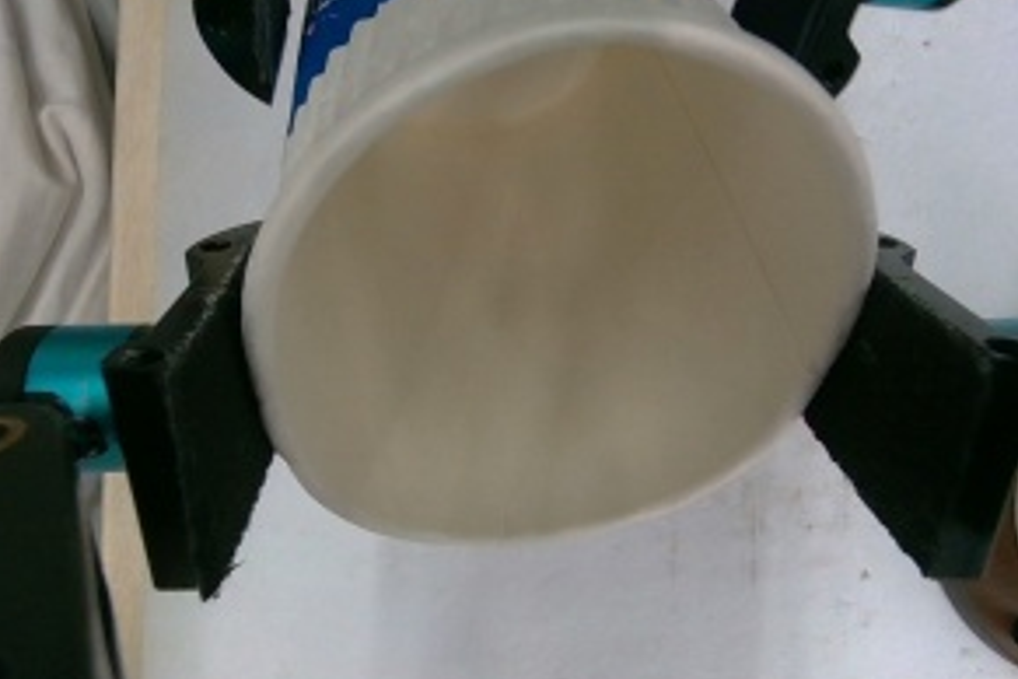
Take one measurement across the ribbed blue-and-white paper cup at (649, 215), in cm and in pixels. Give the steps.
Physical size ≈ 6.0 cm
Edges: (271, 215), (872, 215)
Size in the image = 872 - 271 = 601 px
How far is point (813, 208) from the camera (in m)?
0.081
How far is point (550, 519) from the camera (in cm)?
10.1
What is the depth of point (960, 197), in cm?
22.1
